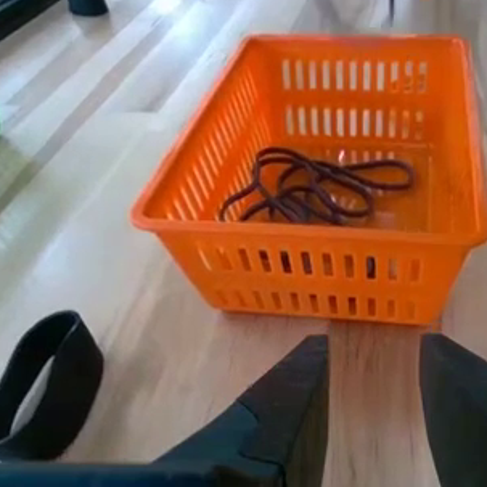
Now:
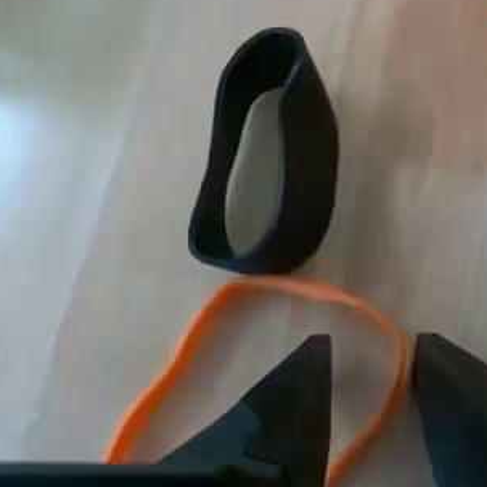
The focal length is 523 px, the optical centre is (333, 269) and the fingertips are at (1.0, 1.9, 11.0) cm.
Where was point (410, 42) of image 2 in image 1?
[160, 321]
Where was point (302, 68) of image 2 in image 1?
[77, 328]
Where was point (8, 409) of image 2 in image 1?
out of view
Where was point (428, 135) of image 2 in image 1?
[159, 373]
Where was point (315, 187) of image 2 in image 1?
[74, 389]
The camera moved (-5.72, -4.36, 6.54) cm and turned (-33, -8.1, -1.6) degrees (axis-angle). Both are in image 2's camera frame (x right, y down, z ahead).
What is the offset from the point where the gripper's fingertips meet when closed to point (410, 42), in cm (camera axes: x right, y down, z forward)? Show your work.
Match in image 1: (160, 321)
Lens distortion: small
With the camera's turn undone = (160, 321) rotated by (33, 8.1, 1.6) degrees = (228, -2)
Disparity in x = 228 − 410 = -182 px
Pixels from centre = 228 − 333 = -105 px
Depth = (focal length × move right − pixels from centre × move ahead) / disparity = (523 × (-5.72) − (-105) × 6.54) / (-182) = (-2991.56 − (-686.7)) / (-182) = -2304.86 / (-182) = 12.7 cm
Right of the camera = (x − centre x) × depth / focal length = (410 − 333) × 12.7 / 523 = 1.9 cm
Down from the camera = (y − centre y) × depth / focal length = (42 − 269) × 12.7 / 523 = -5.5 cm
Offset = (right, down, depth) − fingertips = (1.9, -5.5, 12.7) − (1.0, 1.9, 11.0) = (0.9, -7.4, 1.7) cm
If I closed now, would that point be between the fingertips? no
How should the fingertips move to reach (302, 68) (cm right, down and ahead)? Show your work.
Match in image 1: (77, 328)
Lens distortion: small
With the camera's turn undone = (77, 328) rotated by (33, 8.1, 1.6) degrees = (145, 6)
Disparity in x = 145 − 302 = -157 px
Pixels from centre = 145 − 333 = -188 px
Depth = (focal length × move right − pixels from centre × move ahead) / disparity = (523 × (-5.72) − (-188) × 6.54) / (-157) = (-2991.56 − (-1229.52)) / (-157) = -1762.04 / (-157) = 11.2 cm
Right of the camera = (x − centre x) × depth / focal length = (302 − 333) × 11.2 / 523 = -0.7 cm
Down from the camera = (y − centre y) × depth / focal length = (68 − 269) × 11.2 / 523 = -4.3 cm
Offset = (right, down, depth) − fingertips = (-0.7, -4.3, 11.2) − (1.0, 1.9, 11.0) = (-1.7, -6.2, 0.2) cm
If I closed now, would that point be between the fingertips? no
